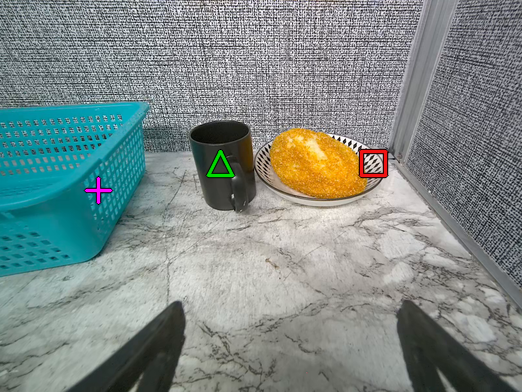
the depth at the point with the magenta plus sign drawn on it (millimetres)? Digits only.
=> 243
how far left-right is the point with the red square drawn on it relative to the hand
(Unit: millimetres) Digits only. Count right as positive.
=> +133
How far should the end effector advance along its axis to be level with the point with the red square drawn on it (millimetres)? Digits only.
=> 285
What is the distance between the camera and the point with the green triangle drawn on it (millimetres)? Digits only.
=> 278
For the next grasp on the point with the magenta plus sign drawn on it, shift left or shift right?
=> left
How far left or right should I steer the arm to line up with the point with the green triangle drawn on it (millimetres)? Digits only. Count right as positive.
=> -93
